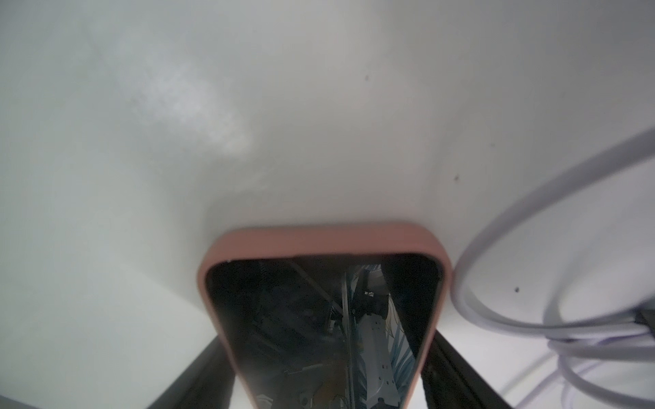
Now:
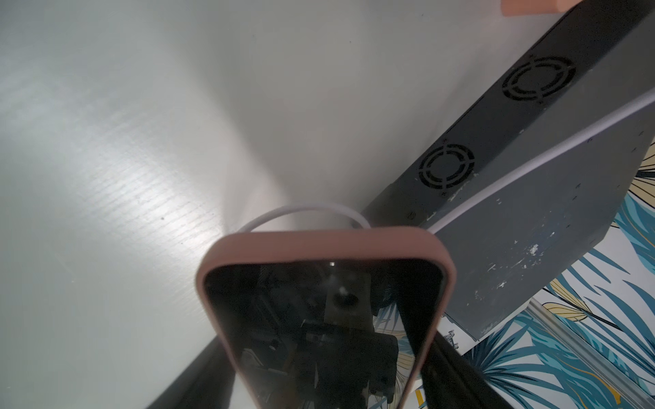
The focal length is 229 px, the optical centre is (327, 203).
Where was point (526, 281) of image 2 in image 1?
out of view
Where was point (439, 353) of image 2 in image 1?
on the gripper
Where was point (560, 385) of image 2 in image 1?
out of view
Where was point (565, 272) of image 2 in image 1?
out of view
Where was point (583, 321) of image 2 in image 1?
out of view
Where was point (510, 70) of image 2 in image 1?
out of view
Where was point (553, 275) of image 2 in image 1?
out of view
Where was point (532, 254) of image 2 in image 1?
out of view
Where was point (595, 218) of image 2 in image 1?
out of view
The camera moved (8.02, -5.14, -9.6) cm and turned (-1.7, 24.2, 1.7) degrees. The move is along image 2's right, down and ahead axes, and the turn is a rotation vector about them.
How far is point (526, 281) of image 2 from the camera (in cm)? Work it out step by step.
In image 1: out of view, so can't triangulate
Estimated depth ≈ 35.5 cm
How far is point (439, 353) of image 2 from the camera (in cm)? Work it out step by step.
In image 1: it moves with the camera, so can't triangulate
Estimated depth ≈ 7.6 cm
